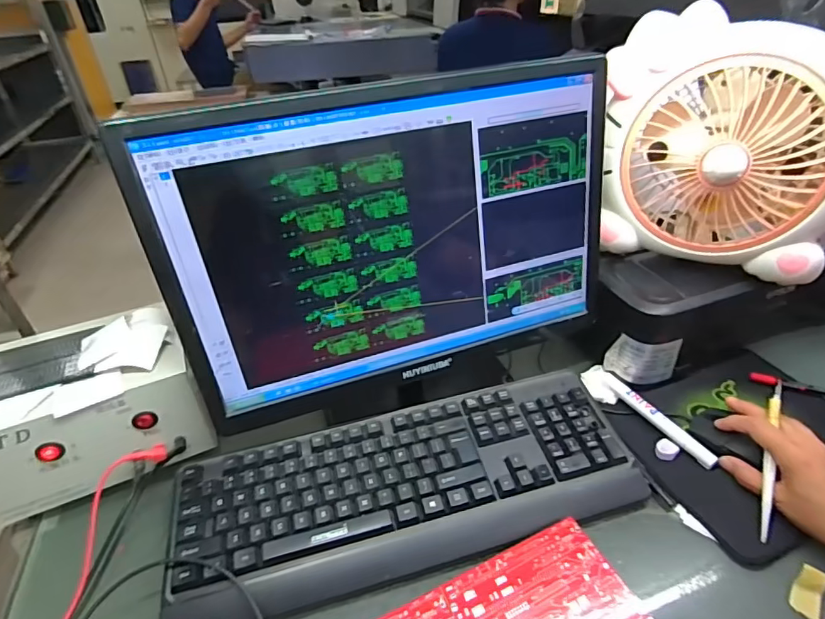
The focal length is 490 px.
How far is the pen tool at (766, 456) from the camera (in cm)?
46.1
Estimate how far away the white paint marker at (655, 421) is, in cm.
53.9
